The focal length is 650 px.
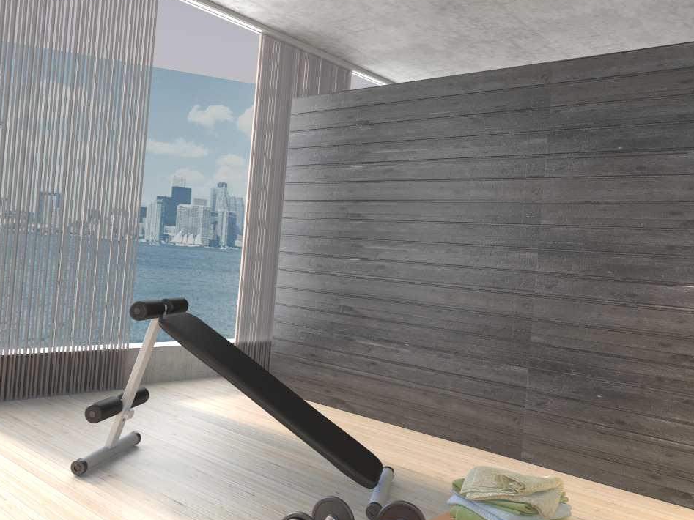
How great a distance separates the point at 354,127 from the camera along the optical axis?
172 inches

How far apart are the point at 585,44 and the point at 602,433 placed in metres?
3.06

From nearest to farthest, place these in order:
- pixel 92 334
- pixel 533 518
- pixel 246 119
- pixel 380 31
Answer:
1. pixel 533 518
2. pixel 92 334
3. pixel 380 31
4. pixel 246 119

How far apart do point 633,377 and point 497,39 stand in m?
2.90

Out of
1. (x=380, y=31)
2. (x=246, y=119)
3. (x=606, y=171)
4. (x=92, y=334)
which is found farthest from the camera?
(x=246, y=119)

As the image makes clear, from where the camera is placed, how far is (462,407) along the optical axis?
372 cm

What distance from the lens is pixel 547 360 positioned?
11.2 ft

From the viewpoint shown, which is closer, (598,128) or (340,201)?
(598,128)

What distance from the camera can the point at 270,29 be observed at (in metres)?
5.11

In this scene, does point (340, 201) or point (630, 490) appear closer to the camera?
point (630, 490)

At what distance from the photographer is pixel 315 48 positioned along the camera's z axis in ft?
18.1

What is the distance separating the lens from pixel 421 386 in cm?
390

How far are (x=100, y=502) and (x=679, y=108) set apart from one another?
9.97 feet

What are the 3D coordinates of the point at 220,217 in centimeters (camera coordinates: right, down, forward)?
(-655, -218, 3355)

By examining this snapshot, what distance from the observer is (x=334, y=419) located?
4.04 meters

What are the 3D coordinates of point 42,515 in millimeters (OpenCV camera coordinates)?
(-1078, 905, 2301)

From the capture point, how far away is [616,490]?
3.12 meters

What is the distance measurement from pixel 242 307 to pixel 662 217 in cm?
316

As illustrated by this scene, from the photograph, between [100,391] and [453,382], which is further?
[100,391]

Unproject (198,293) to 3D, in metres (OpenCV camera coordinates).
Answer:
(-7.63, 1.71, 33.28)

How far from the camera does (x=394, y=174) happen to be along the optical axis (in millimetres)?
4118

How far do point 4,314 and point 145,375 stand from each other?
1.12m

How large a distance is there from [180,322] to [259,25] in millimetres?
3033
